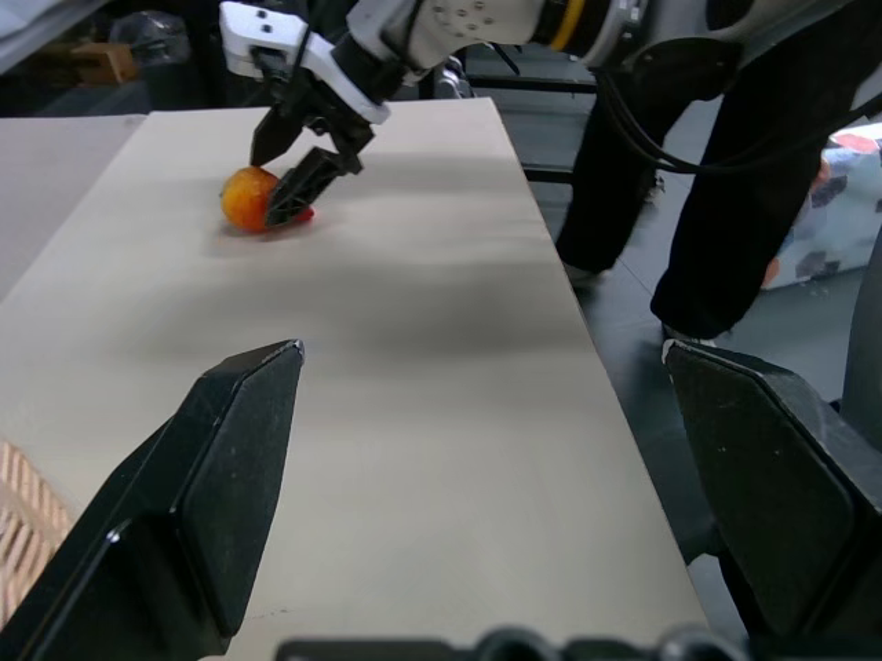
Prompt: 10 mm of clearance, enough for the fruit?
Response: no

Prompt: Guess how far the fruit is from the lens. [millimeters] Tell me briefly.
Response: Looks like 407 mm.

